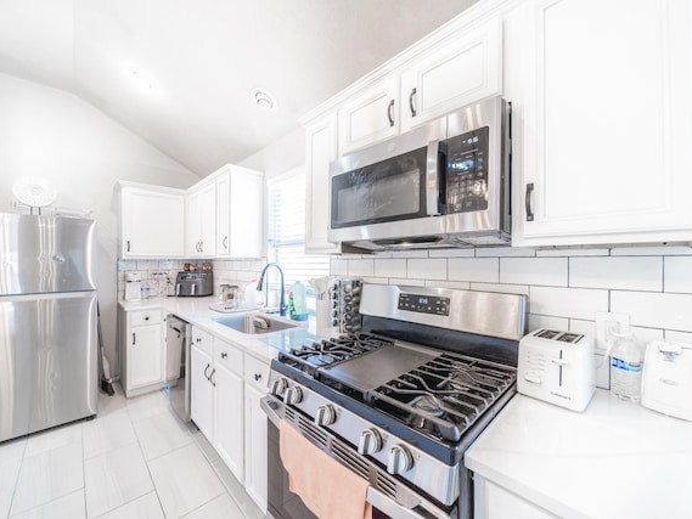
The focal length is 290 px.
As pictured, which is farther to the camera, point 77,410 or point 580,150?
point 77,410

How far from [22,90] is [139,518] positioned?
3.79m

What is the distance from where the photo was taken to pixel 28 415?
2.08m

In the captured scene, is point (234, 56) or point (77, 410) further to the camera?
point (77, 410)

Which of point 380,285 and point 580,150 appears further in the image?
point 380,285

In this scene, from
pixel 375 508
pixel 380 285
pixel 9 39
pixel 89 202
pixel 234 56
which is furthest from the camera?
pixel 89 202

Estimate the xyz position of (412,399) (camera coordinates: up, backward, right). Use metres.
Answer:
(-0.42, -0.89, 0.20)

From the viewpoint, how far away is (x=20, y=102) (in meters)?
2.64

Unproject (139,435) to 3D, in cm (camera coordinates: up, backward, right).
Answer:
(-136, -217, -160)

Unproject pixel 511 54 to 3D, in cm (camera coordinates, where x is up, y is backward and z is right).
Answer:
(67, -96, 53)

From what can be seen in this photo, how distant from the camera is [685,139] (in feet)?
2.30

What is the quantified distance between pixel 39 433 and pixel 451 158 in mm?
3426

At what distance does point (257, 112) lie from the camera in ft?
7.43

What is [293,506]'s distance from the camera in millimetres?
1086

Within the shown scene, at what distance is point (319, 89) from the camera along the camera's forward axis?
1856 millimetres

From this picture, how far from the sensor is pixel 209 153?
10.3 feet

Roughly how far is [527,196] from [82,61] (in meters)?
3.59

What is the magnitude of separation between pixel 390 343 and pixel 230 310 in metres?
1.58

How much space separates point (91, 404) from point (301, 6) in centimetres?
323

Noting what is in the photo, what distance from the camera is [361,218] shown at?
126 centimetres

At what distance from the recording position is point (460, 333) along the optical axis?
1.27 meters

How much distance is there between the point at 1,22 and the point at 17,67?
58cm

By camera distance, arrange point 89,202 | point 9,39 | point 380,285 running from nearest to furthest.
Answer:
point 380,285 < point 9,39 < point 89,202
